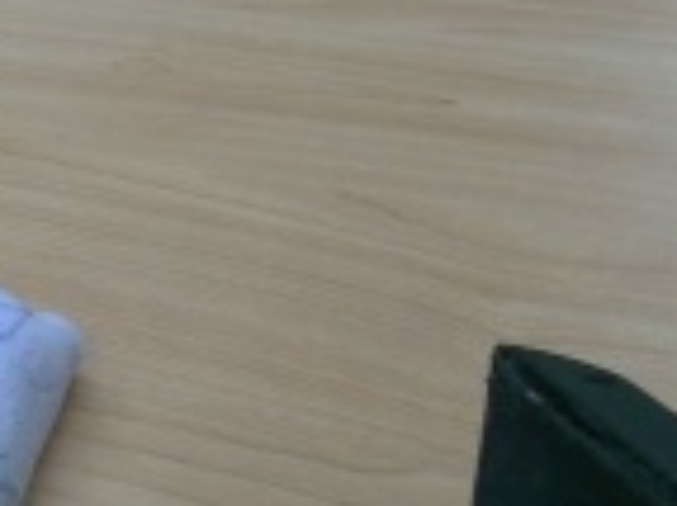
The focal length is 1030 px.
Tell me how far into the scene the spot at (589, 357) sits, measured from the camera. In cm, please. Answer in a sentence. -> The distance between the lens and the spot at (589, 357) is 25.8 cm.
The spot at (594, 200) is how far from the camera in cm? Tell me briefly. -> The scene depth at the spot at (594, 200) is 30.8 cm.
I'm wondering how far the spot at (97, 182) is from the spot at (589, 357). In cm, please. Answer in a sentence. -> The 3D distance between the spot at (589, 357) and the spot at (97, 182) comes to 14.0 cm.
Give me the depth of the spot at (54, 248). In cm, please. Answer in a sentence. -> From the viewpoint of this photo, the spot at (54, 248) is 27.1 cm away.
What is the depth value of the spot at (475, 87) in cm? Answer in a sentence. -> As far as I can tell, the spot at (475, 87) is 35.1 cm from the camera.
